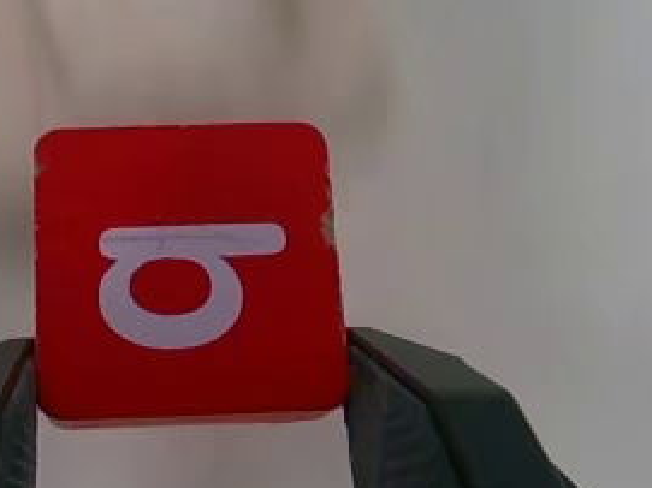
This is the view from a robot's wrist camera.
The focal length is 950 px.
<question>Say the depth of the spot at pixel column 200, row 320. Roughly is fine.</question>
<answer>0.09 meters</answer>
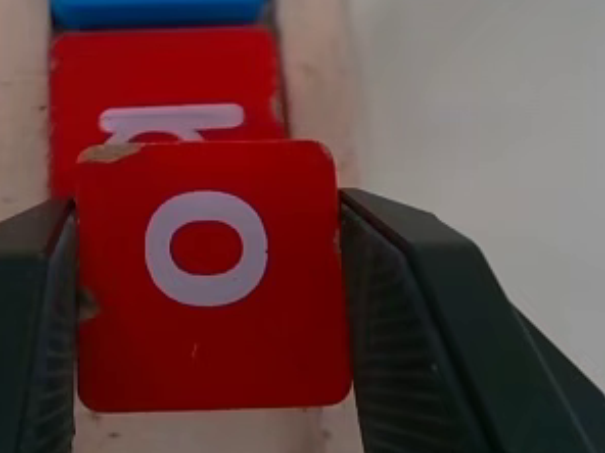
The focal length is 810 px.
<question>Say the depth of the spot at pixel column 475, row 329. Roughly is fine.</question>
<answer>0.07 meters</answer>
